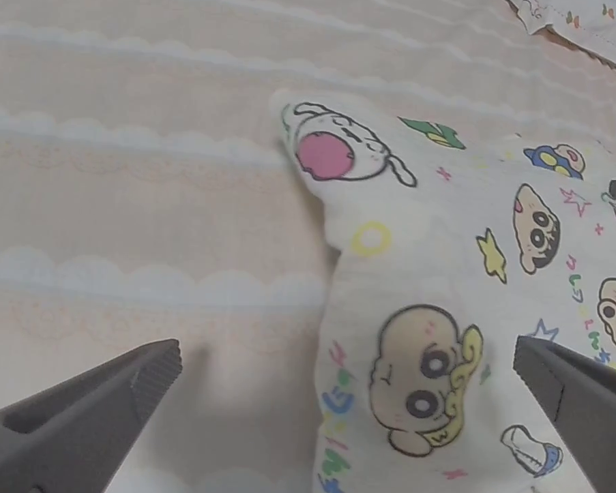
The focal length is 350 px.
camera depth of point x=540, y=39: 41.1 cm
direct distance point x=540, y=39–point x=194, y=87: 52.7 cm
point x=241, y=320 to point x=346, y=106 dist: 9.9 cm
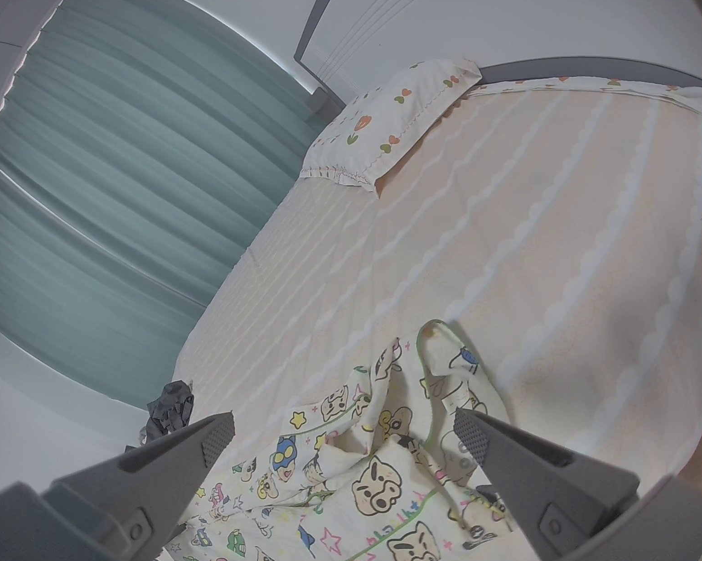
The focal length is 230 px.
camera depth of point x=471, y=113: 38.3 cm
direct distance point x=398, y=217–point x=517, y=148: 20.5 cm
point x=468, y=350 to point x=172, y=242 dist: 178.2 cm
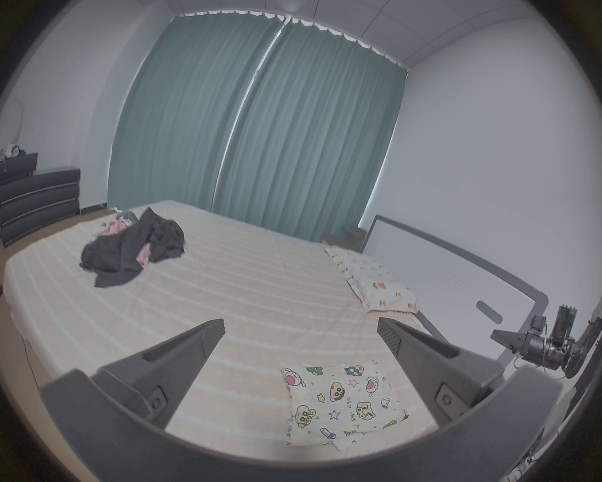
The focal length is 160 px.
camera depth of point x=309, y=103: 135.4 cm
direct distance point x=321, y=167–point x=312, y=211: 48.1 cm
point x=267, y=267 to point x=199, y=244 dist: 38.1 cm
